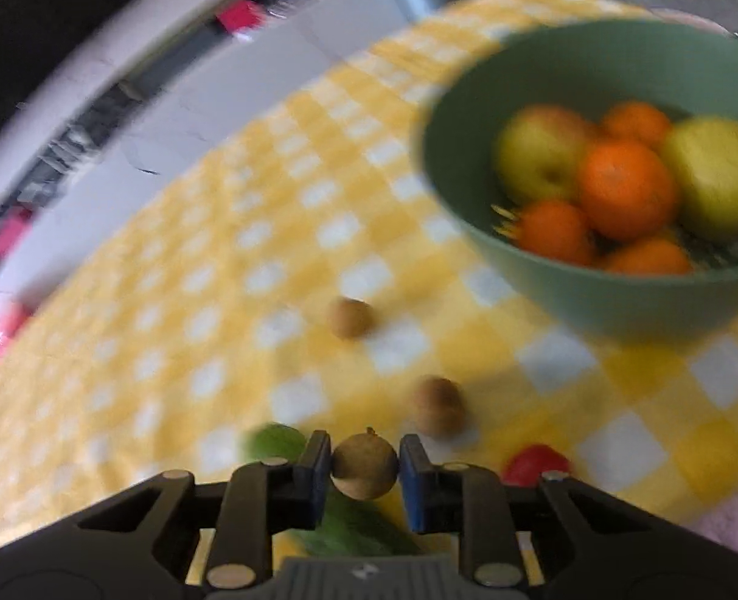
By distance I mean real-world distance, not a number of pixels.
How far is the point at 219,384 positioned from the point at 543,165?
0.748 ft

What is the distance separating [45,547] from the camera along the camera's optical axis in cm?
5.0

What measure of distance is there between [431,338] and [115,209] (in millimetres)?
1730

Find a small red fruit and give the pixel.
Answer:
(536,465)

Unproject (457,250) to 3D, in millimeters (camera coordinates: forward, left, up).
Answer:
(255, -50, 28)

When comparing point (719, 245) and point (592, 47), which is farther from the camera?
point (592, 47)

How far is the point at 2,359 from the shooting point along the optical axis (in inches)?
21.90

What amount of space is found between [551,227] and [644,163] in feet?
0.17

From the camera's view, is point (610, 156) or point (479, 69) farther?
point (479, 69)

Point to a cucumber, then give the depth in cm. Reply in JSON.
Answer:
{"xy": [275, 441], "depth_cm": 19.8}

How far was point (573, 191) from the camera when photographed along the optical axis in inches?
7.78

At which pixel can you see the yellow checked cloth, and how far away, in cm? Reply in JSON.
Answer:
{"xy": [251, 268], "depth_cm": 33.7}

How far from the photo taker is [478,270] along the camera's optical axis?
0.24 meters

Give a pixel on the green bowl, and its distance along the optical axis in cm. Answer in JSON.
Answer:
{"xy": [647, 307], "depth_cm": 12.3}

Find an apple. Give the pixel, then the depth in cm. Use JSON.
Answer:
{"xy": [540, 152], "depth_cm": 19.8}

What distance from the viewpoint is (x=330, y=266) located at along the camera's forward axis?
0.30 m

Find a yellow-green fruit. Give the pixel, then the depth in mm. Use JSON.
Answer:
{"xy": [729, 173], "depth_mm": 141}

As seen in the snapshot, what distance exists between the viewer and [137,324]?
1.228 ft

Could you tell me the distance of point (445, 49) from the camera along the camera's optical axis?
1.376ft

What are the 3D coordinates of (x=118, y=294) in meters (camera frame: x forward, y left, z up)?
(0.431, 0.263, 0.010)

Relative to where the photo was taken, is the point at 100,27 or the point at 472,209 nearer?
the point at 472,209

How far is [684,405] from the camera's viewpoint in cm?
15.2

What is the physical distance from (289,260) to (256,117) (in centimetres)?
145.0
